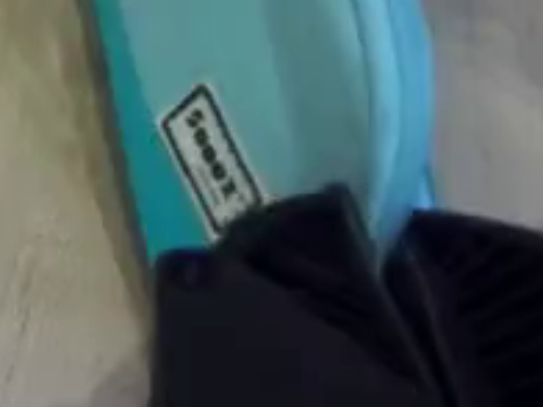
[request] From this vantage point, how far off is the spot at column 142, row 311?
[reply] Approximately 0.257 metres.
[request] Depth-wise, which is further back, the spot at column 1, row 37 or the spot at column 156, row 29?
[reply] The spot at column 1, row 37.
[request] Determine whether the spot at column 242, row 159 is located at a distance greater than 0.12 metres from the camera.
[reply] Yes.
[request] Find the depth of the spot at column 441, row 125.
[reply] Approximately 0.319 metres.
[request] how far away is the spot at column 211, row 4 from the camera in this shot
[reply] Approximately 0.223 metres.
